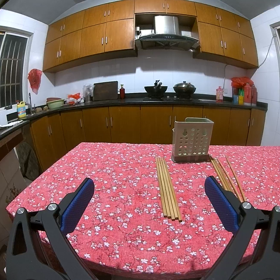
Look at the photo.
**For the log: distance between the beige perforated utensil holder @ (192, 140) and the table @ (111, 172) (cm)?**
27.8

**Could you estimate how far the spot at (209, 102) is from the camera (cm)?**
144.2

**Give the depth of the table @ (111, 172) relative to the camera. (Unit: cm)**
39.8

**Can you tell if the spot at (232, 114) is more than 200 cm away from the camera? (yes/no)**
no

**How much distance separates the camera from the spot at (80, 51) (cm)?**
150.0

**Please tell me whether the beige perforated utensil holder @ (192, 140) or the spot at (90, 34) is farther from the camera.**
spot at (90, 34)

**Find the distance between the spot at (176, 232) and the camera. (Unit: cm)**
19.3

